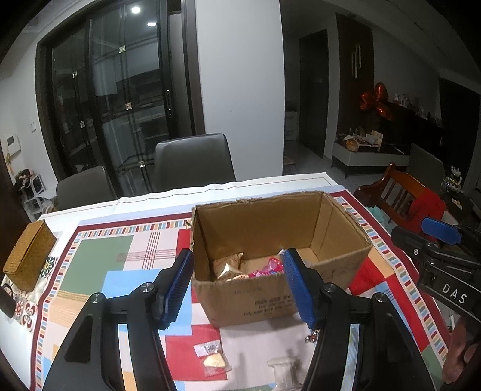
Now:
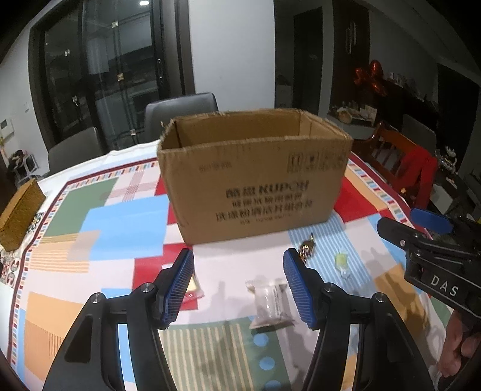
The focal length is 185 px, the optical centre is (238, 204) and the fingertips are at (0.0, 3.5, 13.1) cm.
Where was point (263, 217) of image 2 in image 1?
[284, 309]
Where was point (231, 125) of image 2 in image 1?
[254, 211]
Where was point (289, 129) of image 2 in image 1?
[309, 210]
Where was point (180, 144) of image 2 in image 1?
[204, 240]
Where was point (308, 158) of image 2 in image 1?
[330, 272]
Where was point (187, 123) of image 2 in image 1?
[209, 211]
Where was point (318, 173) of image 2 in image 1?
[337, 277]
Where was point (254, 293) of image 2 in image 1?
[274, 368]
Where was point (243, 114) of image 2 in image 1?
[266, 201]
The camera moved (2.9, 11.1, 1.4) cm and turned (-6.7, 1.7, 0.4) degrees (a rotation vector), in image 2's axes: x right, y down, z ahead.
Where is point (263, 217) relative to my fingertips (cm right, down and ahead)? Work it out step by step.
Match in image 1: (284, 309)
Lens distortion: too large to triangulate
Estimated depth ~ 24.6 cm
Right of the camera = (x - centre x) * depth / focal length = (263 - 238) * 24.6 / 185 = 3.3 cm
Down from the camera = (y - centre y) * depth / focal length = (217 - 204) * 24.6 / 185 = 1.7 cm
From the fingertips = (right, down, depth) - fingertips = (3.3, 1.7, 24.6) - (0.0, 3.5, 13.1) = (3.3, -1.8, 11.5) cm
Is that point where the fingertips would close? no
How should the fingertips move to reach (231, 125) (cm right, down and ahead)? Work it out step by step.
Match in image 1: (254, 211)
Lens distortion: too large to triangulate
Estimated depth ~ 29.4 cm
Right of the camera ~ -1.1 cm
Down from the camera ~ -13.4 cm
From the fingertips = (right, down, depth) - fingertips = (-1.1, -13.4, 29.4) - (0.0, 3.5, 13.1) = (-1.1, -16.9, 16.3) cm
Is that point where the fingertips would close? no
